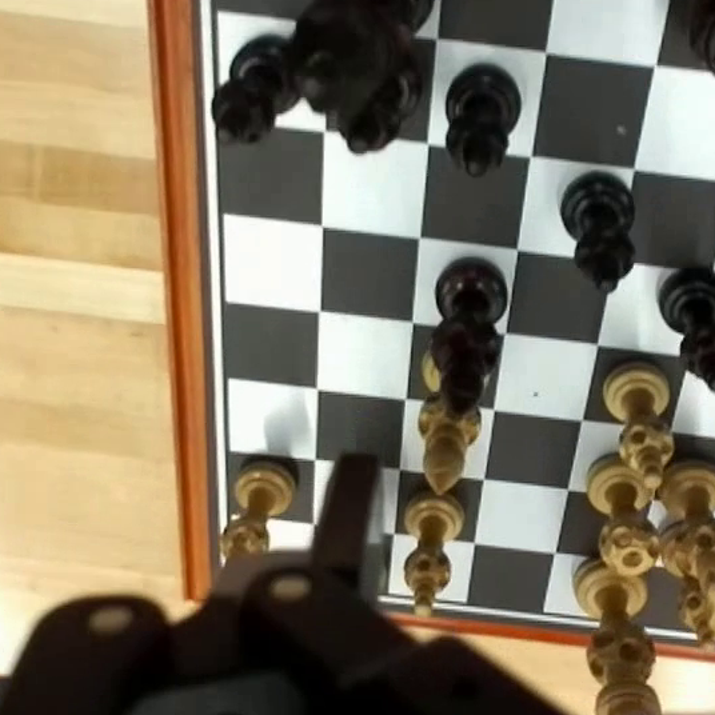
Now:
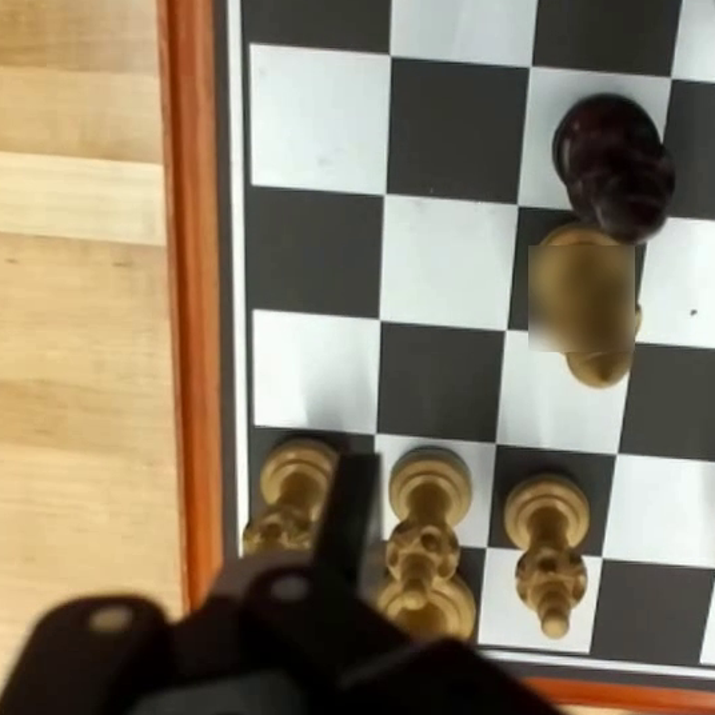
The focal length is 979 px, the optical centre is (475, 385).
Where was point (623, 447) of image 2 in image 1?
[488, 475]
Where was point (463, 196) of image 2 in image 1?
[374, 315]
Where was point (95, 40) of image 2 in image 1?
[113, 191]
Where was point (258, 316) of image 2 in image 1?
[231, 381]
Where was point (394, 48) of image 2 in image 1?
[325, 222]
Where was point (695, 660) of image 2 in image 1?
[540, 610]
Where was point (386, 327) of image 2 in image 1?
[321, 394]
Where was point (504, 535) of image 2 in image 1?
[405, 529]
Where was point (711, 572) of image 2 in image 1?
[550, 556]
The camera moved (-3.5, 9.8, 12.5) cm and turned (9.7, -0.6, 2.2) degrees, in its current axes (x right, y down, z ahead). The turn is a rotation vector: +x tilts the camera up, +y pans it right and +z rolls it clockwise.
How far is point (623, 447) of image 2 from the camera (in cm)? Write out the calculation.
In image 1: (488, 475)
Lens distortion: small
Corrected for the turn = (488, 475) rotated by (-9.7, 0.6, -2.2) degrees = (506, 646)
Parallax in y = 646 − 447 = 199 px
Pixels from centre = 646 − 385 = 261 px
Depth = (focal length × move down − pixels from centre × move ahead) ÷ parallax = (979 × 9.8 − 261 × 12.5) ÷ 199 = (9594.2 − 3262.5) ÷ 199 = 6331.7 ÷ 199 = 31.8 cm
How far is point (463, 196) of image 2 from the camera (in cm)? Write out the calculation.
In image 1: (374, 315)
Lens distortion: small
Corrected for the turn = (374, 315) rotated by (-9.7, 0.6, -2.2) degrees = (385, 485)
Parallax in y = 485 − 196 = 289 px
Pixels from centre = 485 − 385 = 100 px
Depth = (focal length × move down − pixels from centre × move ahead) ÷ parallax = (979 × 9.8 − 100 × 12.5) ÷ 289 = (9594.2 − 1250) ÷ 289 = 8344.2 ÷ 289 = 28.9 cm
